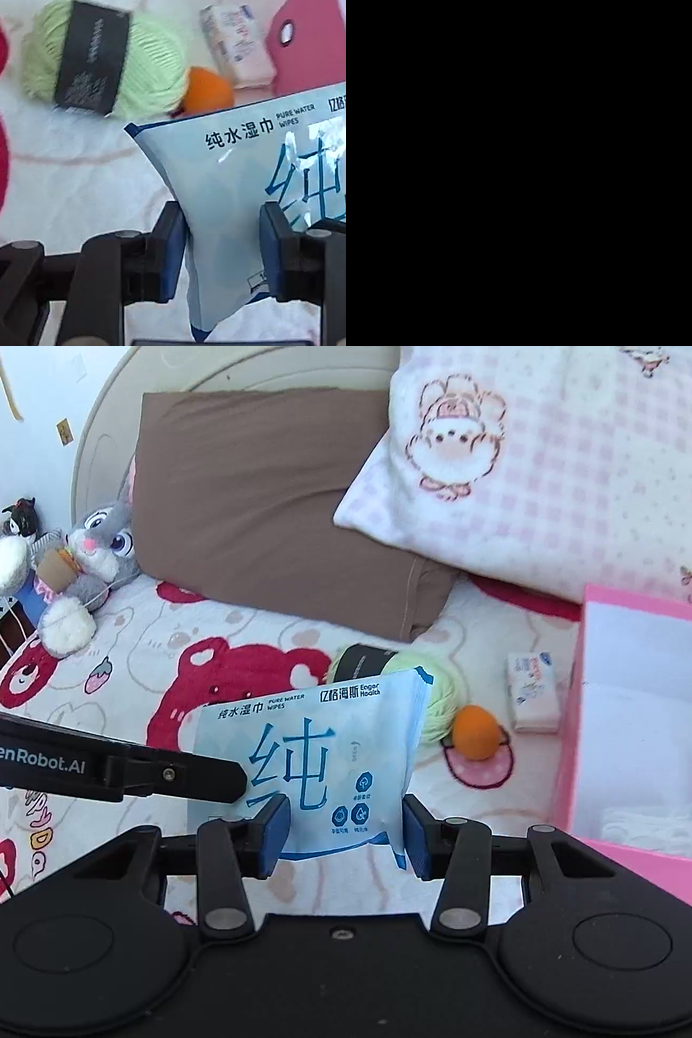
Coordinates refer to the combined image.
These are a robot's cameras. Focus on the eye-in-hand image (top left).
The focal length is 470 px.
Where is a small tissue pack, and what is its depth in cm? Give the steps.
Position in the image: (237, 42)
Edge pixels: (212, 58), (264, 39)
Size in pixels = √((264 − 212)² + (58 − 39)²) = 55 px
Actual size ≈ 5.1 cm
Depth = focal length × actual size ÷ size in pixels = 470 × 5.1 ÷ 55 = 43.6 cm
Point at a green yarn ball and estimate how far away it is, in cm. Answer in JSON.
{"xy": [103, 59], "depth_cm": 29.7}
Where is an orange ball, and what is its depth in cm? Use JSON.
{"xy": [209, 89], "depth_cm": 35.9}
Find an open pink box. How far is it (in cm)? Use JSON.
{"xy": [310, 37], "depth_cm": 37.9}
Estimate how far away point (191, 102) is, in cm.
36.0
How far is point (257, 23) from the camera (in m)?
0.46
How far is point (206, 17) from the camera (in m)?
0.42
